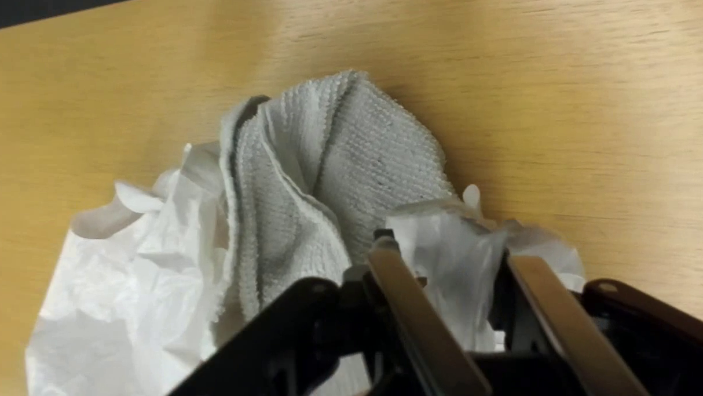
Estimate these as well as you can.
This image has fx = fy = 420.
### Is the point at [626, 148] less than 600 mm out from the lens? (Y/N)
Y

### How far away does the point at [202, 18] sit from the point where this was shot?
About 332 mm

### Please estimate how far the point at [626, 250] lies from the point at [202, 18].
About 338 mm

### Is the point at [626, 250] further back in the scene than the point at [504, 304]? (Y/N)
Y

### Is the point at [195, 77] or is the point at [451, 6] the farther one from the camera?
The point at [195, 77]

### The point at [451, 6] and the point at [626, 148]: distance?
About 135 mm

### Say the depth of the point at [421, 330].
About 92 mm

